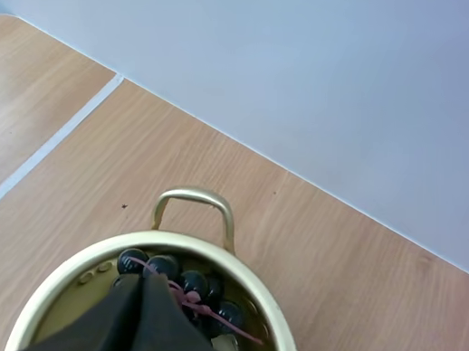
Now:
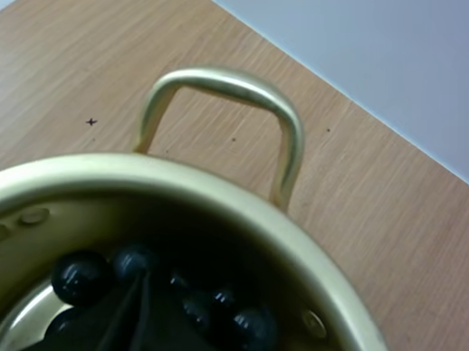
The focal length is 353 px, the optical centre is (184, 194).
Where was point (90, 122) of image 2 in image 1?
[123, 206]
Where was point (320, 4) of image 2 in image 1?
[263, 108]
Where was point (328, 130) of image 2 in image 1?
[274, 193]
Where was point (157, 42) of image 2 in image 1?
[159, 149]
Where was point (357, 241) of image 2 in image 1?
[297, 263]
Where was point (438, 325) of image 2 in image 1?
[354, 311]
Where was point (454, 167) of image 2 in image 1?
[359, 207]
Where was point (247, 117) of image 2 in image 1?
[221, 191]
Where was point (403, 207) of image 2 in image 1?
[327, 237]
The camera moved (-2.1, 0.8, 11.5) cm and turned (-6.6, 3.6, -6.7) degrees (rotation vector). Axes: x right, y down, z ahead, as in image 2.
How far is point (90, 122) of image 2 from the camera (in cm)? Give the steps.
Match in image 1: (123, 206)
Lens distortion: small
Corrected for the turn = (123, 206) rotated by (6.6, -3.6, 6.7) degrees = (101, 157)
Disparity in y = 157 - 122 = 35 px
Pixels from centre = 157 - 194 = -37 px
Depth = (focal length * move down - pixels from centre * move ahead) / disparity = (353 * 0.8 - (-37) * 11.5) / 35 = (282.4 - (-425.5)) / 35 = 707.9 / 35 = 20.2 cm
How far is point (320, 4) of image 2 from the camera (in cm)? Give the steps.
Match in image 1: (263, 108)
Lens distortion: small
Corrected for the turn = (263, 108) rotated by (6.6, -3.6, 6.7) degrees = (254, 74)
Disparity in y = 74 - 4 = 70 px
Pixels from centre = 74 - 194 = -120 px
Depth = (focal length * move down - pixels from centre * move ahead) / disparity = (353 * 0.8 - (-120) * 11.5) / 70 = (282.4 - (-1380)) / 70 = 1662.4 / 70 = 23.7 cm
